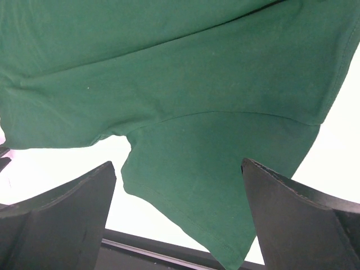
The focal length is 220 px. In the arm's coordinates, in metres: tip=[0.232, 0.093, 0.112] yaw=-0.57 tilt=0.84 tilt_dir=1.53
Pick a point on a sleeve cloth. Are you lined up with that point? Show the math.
Sleeve cloth: at (169, 67)
Where the gripper would land if lowered vertically: (226, 138)
Offset right in the image ≈ -0.070 m
Offset up in the image ≈ 0.078 m
Image right, in the arm's axes = (cos(yaw), sin(yaw)) = (cos(-0.57), sin(-0.57)) = (0.842, -0.540)
Image up, in the arm's axes = (-sin(yaw), cos(yaw)) = (0.540, 0.842)
Move = offset right * image right + offset up * image up = -0.070 * (0.842, -0.540) + 0.078 * (0.540, 0.842) = (-0.017, 0.103) m
Target = tip + move = (0.232, 0.093) + (-0.017, 0.103) = (0.215, 0.196) m
Length of the move = sqrt((-0.017)^2 + 0.103^2) = 0.104 m
Lined up (within 0.02 m)? 0.104 >= 0.02, so no
